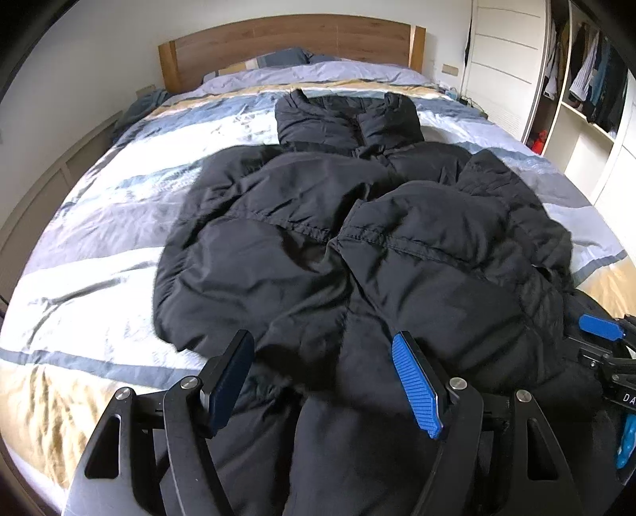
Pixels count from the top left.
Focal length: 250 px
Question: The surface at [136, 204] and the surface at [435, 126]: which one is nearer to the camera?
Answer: surface at [136, 204]

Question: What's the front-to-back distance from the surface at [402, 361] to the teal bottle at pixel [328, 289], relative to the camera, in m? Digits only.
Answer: no teal bottle in view

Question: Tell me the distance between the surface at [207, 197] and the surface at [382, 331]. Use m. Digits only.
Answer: 0.184

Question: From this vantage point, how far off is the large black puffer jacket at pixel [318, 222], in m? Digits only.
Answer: 0.161

